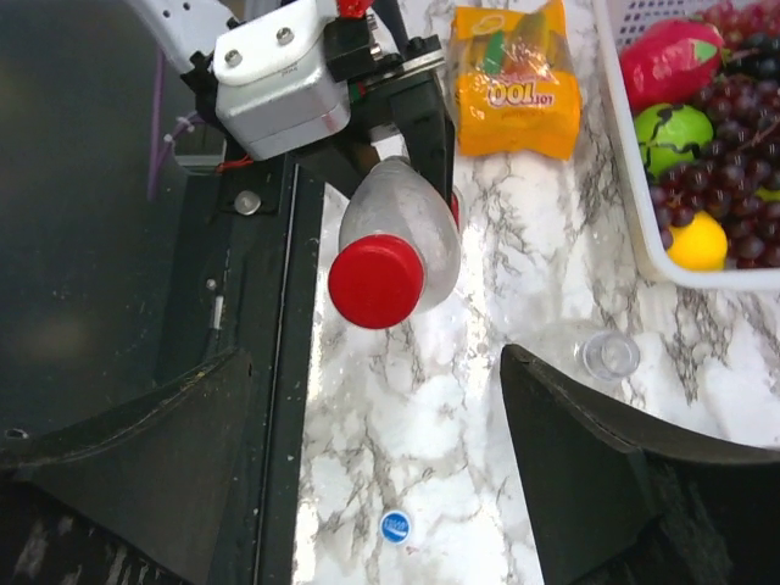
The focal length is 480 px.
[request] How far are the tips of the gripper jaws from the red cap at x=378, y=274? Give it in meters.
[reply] 0.026
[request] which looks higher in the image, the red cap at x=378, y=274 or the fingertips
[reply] the red cap at x=378, y=274
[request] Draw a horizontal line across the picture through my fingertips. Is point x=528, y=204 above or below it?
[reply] above
